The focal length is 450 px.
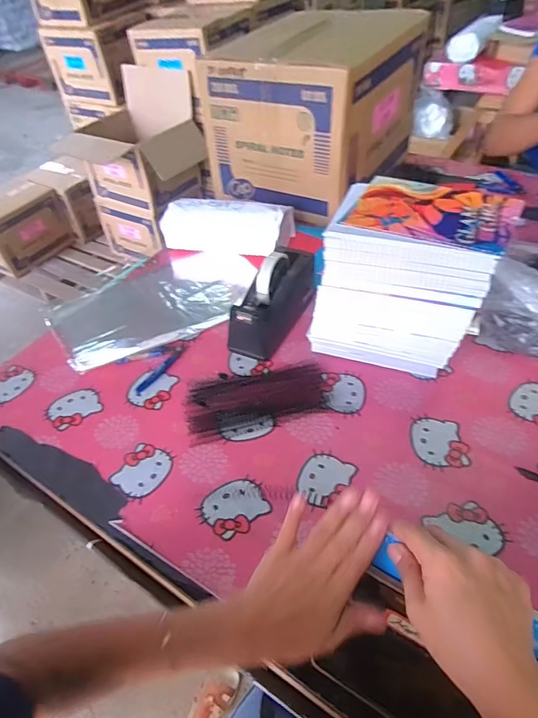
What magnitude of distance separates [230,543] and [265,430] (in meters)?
0.175

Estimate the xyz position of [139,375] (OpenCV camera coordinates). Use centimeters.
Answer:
(-21.6, 2.9, 74.3)

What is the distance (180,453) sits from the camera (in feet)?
2.068

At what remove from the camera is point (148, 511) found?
566mm

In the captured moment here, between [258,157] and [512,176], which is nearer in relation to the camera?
[258,157]

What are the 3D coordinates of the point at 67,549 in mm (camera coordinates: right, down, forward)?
(-674, 639, 1428)

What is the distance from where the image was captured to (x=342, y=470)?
0.597 meters

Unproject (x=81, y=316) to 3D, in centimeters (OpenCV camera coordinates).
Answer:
(-36.6, -8.1, 87.8)

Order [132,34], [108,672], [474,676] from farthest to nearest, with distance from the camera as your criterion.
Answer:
[132,34]
[108,672]
[474,676]

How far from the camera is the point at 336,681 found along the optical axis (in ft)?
1.361

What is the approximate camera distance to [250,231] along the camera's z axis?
3.197 feet

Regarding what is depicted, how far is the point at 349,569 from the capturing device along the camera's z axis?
37.4cm

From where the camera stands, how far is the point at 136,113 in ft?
8.155

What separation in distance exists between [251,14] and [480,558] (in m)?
2.620

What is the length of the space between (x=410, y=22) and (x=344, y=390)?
84.9cm

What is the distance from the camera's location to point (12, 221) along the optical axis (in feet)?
8.294

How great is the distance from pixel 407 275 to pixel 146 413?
426mm

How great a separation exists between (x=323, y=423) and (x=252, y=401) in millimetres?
115

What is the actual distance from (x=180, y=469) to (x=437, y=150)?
2.200m

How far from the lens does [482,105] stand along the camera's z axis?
205.1cm

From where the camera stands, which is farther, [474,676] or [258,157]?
[258,157]

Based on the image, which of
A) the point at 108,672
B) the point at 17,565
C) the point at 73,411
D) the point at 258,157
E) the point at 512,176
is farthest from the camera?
the point at 17,565

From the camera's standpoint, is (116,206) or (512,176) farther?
(116,206)
